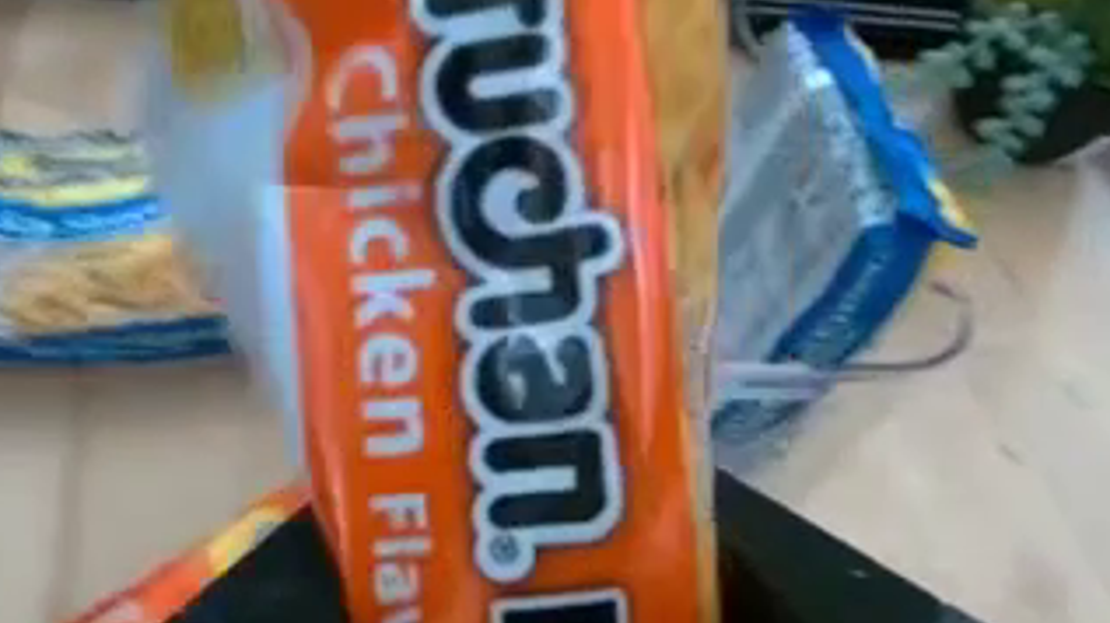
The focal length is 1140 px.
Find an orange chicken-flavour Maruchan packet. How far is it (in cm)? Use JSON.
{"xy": [439, 89], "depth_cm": 7.4}
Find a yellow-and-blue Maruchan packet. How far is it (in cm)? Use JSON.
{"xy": [842, 211], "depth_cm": 29.5}
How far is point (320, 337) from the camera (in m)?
0.076
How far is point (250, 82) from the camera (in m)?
0.079
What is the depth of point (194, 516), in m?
0.334
